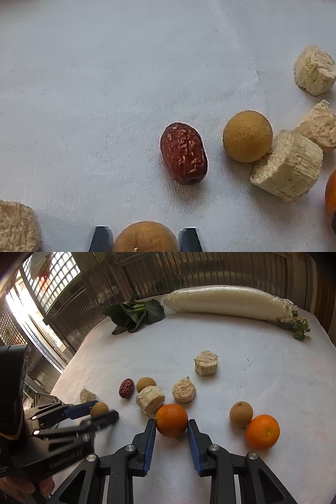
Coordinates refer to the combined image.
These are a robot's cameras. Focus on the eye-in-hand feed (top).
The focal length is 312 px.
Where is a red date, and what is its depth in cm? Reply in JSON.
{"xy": [184, 153], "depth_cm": 13.2}
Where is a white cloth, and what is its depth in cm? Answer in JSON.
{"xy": [47, 87], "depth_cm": 16.3}
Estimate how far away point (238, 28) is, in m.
0.194
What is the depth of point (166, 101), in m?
0.161
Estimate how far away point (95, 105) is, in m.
0.158
